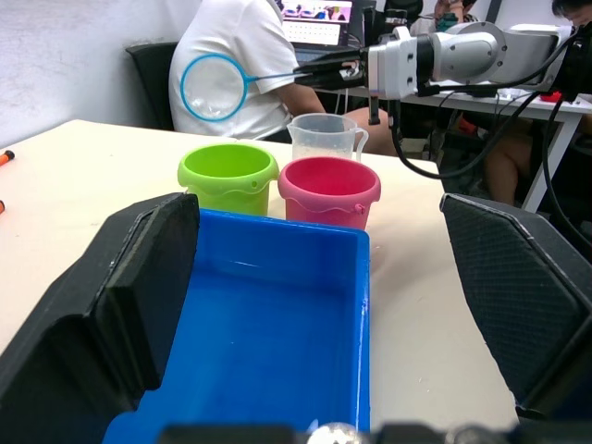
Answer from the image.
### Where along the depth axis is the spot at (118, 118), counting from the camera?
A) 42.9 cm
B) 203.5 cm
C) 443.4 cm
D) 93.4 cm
D

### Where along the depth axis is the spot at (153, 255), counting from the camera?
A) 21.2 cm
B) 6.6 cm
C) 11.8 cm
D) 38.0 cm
B

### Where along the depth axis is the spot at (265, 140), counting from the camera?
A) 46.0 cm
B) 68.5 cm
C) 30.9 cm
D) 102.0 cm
D

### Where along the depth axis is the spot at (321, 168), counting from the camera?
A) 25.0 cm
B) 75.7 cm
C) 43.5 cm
C

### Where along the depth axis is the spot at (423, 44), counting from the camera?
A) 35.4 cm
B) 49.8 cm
A

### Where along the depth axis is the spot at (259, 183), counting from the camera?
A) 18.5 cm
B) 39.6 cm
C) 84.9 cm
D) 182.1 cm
B

